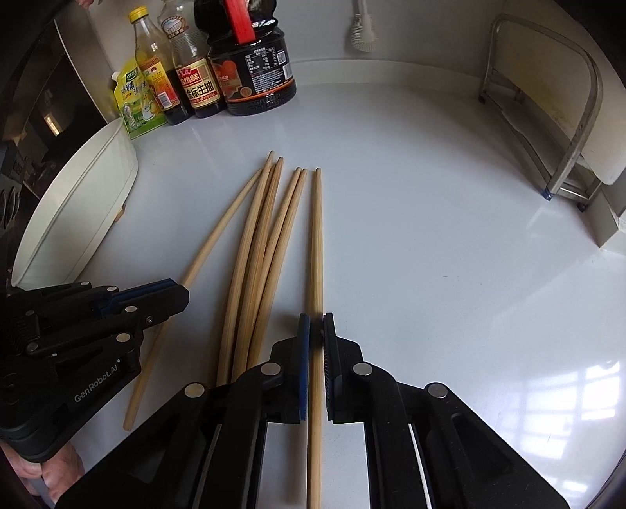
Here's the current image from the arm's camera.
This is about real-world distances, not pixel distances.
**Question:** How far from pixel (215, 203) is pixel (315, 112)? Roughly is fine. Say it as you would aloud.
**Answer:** Sixteen centimetres

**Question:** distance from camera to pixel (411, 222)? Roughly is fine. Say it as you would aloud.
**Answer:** Sixteen centimetres

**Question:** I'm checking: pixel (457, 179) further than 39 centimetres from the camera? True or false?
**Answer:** False

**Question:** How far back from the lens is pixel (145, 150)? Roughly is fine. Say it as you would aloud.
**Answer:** Twenty-nine centimetres

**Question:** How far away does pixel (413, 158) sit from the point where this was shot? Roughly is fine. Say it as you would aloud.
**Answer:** Nineteen centimetres

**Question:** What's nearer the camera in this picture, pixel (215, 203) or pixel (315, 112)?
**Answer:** Pixel (215, 203)

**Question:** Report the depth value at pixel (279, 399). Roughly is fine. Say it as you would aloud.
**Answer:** Seven centimetres

